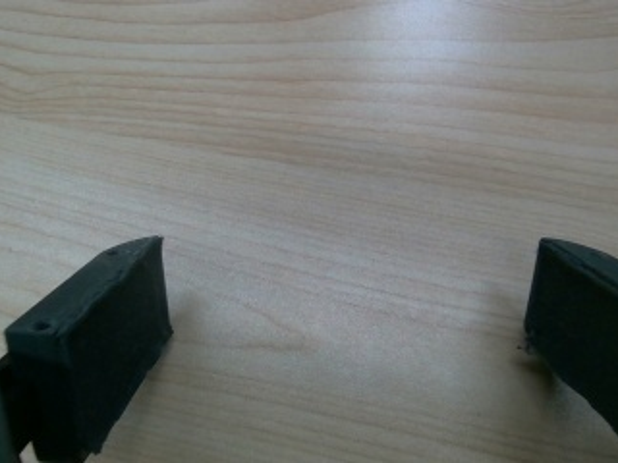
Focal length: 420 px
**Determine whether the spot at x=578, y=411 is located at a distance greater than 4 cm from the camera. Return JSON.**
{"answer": true}

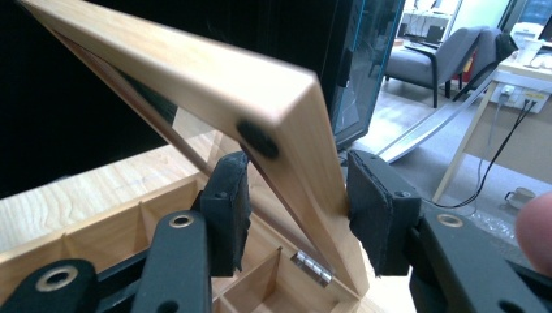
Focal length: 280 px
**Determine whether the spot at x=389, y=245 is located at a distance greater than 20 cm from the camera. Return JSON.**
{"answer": false}

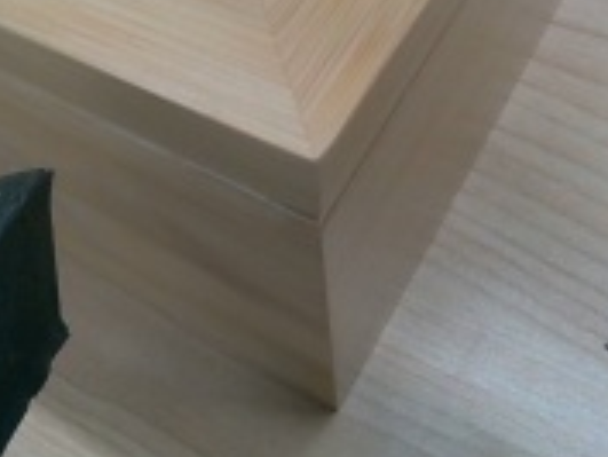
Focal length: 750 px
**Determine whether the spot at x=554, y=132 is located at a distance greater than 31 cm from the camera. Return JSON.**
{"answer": false}

